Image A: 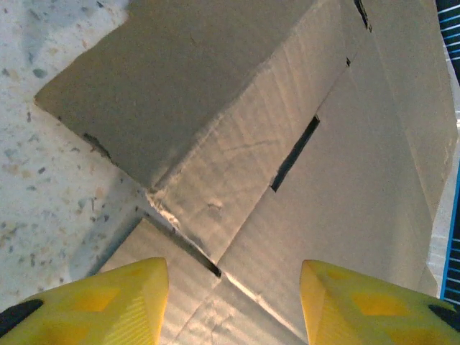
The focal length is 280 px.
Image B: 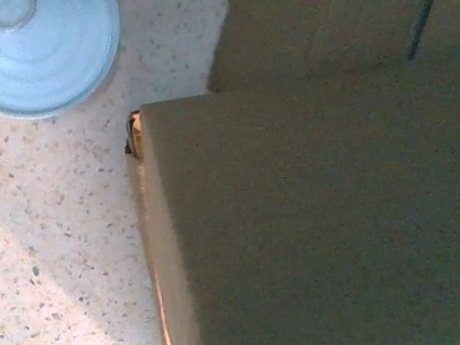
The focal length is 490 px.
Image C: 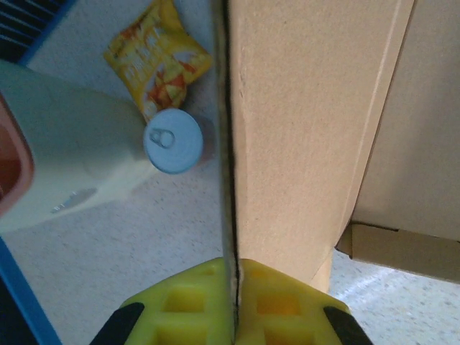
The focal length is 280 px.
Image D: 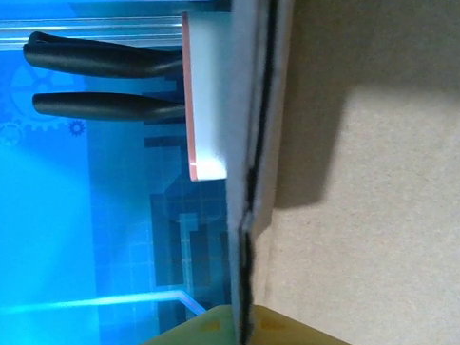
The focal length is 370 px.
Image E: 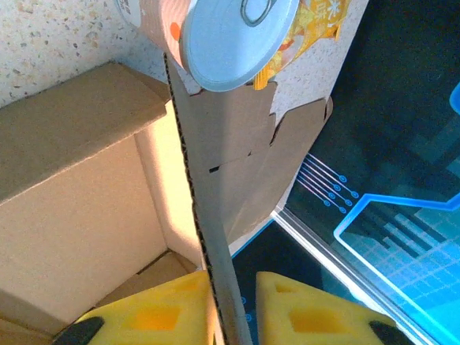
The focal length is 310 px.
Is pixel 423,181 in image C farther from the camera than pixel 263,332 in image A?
yes
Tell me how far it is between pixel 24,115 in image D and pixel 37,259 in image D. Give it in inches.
around 11 inches
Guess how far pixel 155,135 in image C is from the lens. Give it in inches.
around 13 inches
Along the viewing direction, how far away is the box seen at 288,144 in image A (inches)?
around 6 inches
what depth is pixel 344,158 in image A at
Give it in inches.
around 8 inches
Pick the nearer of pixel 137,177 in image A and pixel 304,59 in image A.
pixel 137,177 in image A
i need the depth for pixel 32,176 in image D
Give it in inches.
around 27 inches
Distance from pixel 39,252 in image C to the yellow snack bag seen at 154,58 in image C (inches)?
around 16 inches
